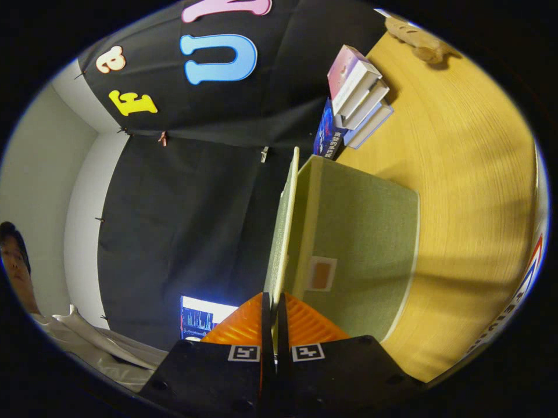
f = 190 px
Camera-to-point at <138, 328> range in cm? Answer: 77.3cm
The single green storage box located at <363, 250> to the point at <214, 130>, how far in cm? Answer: 109.9cm
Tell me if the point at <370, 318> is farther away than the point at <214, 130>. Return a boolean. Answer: False
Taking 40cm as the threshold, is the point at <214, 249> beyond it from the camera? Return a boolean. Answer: True
